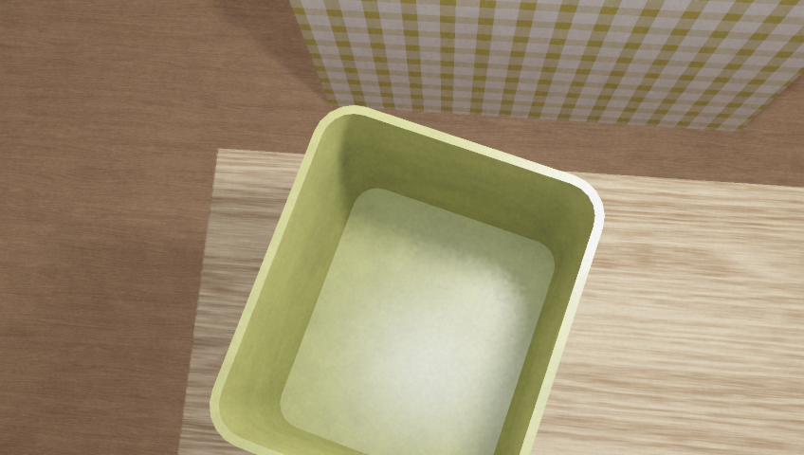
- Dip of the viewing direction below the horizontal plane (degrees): 78°
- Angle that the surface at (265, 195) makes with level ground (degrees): 0°
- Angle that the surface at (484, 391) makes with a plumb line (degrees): 90°
